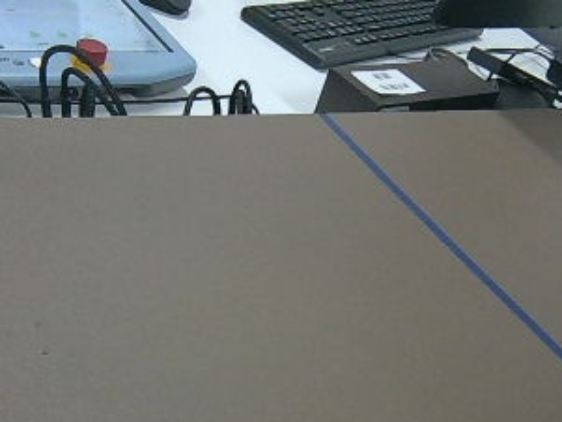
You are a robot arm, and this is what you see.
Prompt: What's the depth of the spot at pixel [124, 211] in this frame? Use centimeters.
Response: 55.6

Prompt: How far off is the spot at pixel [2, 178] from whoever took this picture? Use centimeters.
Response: 54.7

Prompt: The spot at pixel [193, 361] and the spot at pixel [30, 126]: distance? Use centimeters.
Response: 23.0

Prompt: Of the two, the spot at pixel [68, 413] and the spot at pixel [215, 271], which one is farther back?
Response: spot at pixel [215, 271]

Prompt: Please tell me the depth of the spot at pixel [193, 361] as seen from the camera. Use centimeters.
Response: 46.2

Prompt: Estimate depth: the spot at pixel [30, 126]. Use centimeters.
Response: 60.4

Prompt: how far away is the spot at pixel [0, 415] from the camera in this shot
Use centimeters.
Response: 39.7

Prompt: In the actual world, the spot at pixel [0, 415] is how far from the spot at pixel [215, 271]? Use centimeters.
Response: 17.1

